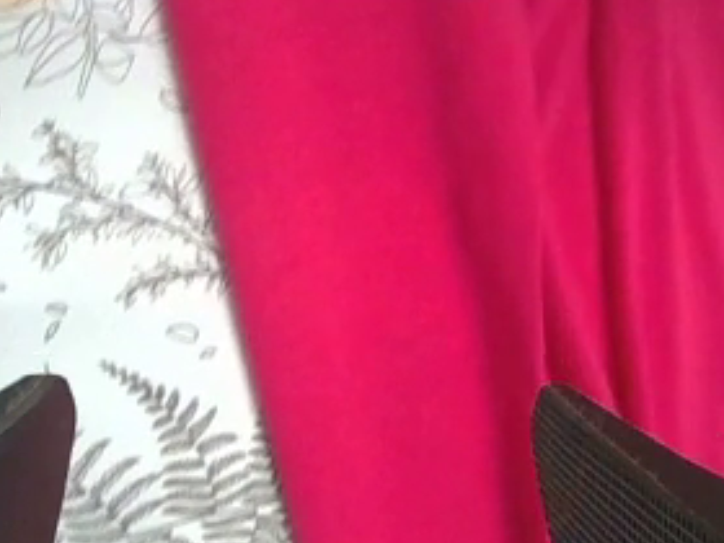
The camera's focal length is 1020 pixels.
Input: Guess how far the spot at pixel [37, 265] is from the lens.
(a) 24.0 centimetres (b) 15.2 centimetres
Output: a
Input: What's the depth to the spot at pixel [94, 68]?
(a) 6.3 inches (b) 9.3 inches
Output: b
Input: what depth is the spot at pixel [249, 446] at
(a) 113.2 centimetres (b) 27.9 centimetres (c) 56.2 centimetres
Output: b
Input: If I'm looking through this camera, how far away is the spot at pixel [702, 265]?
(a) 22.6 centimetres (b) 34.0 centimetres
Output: b
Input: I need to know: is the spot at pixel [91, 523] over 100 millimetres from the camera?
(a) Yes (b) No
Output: a
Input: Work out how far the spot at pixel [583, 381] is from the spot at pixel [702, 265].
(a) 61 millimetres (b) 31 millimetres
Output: a
